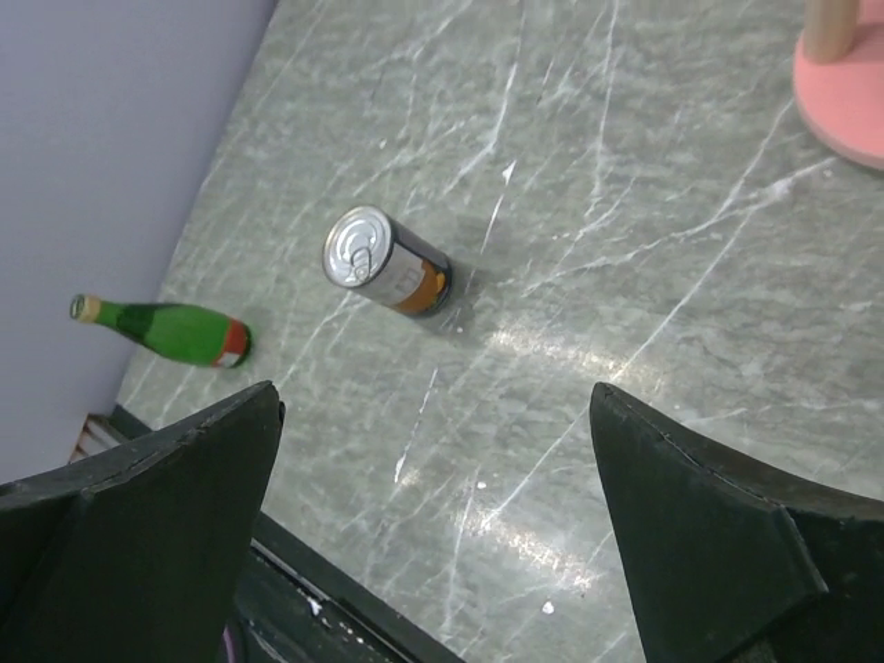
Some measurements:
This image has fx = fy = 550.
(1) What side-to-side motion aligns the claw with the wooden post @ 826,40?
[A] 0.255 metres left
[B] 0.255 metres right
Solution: B
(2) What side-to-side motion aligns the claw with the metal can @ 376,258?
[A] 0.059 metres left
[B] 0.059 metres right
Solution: A
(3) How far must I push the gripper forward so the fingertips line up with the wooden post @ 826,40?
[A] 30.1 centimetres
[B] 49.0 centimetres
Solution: A
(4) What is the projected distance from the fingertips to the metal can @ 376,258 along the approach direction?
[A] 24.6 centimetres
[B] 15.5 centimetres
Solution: A
